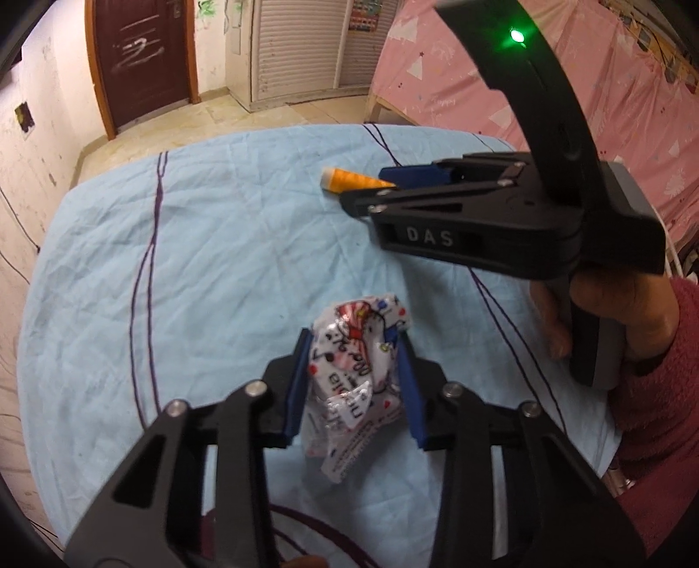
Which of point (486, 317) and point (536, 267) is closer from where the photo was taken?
point (536, 267)

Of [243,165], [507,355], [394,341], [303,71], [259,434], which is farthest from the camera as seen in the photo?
[303,71]

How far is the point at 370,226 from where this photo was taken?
6.96 inches

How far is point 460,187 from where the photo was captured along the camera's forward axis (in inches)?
4.21

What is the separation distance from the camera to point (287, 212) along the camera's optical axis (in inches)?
6.72

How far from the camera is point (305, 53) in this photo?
1484 millimetres

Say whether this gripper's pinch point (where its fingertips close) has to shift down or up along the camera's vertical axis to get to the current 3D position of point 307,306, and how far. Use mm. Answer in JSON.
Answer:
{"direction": "up", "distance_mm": 19}

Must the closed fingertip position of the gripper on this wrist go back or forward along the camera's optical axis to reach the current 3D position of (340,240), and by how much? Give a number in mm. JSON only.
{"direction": "forward", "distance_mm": 36}

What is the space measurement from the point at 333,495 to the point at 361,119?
2.135 m

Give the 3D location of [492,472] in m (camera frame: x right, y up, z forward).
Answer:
(0.032, -0.046, 0.044)

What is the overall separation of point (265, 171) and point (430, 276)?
0.142 m

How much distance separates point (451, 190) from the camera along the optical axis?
0.354 feet

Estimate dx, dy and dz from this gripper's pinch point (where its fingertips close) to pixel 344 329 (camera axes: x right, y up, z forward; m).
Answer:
(-0.003, 0.014, -0.027)

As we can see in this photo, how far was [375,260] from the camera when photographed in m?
0.162

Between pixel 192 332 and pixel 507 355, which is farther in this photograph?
pixel 507 355

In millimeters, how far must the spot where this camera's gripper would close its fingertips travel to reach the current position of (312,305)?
30

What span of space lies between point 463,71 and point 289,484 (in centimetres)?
164.9

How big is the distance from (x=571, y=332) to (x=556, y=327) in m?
0.011

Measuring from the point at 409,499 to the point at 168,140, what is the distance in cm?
212.6

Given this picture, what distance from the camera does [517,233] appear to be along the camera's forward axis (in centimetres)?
7.1

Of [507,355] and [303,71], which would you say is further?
[303,71]

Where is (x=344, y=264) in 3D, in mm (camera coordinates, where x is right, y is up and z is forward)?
(-5, 7, 157)

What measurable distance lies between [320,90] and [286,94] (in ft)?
1.018

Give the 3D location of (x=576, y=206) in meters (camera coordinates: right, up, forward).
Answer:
(0.076, 0.024, 0.066)

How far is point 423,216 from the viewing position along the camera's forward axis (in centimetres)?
9.5

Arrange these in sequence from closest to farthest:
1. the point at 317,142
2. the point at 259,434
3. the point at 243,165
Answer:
the point at 259,434 → the point at 243,165 → the point at 317,142

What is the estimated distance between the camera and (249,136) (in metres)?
0.211
